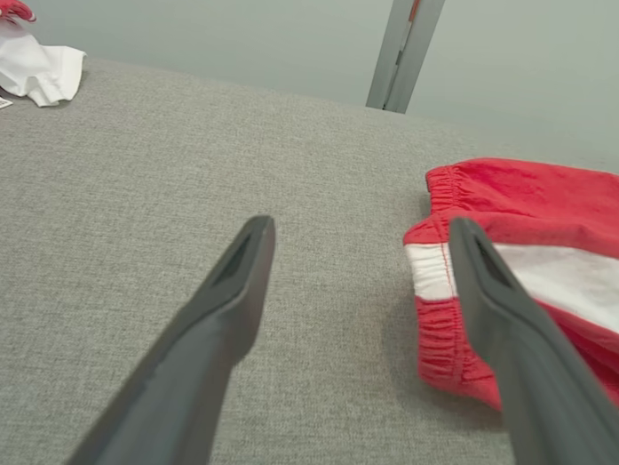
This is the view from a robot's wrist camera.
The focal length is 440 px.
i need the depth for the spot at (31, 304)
roughly 195 mm
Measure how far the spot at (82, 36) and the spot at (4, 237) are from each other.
roughly 559 mm
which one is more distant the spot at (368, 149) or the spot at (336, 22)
the spot at (336, 22)
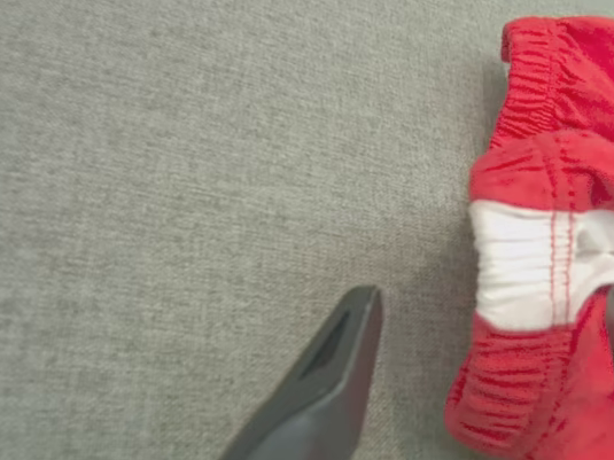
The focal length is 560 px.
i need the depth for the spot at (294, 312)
roughly 142 mm
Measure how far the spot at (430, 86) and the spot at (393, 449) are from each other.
roughly 129 mm
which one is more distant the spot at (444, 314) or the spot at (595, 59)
the spot at (595, 59)
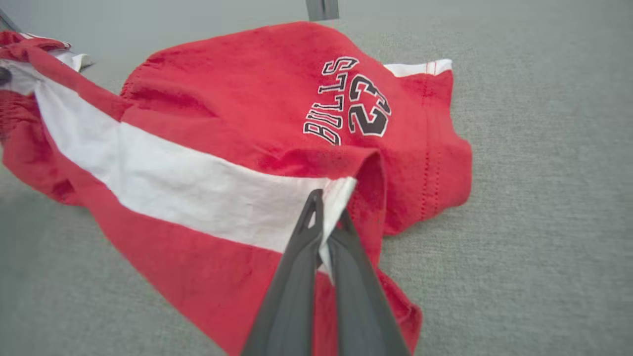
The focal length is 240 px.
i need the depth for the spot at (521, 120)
roughly 151 mm
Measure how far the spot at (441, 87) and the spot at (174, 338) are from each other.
roughly 217 mm
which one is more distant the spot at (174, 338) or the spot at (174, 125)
the spot at (174, 125)
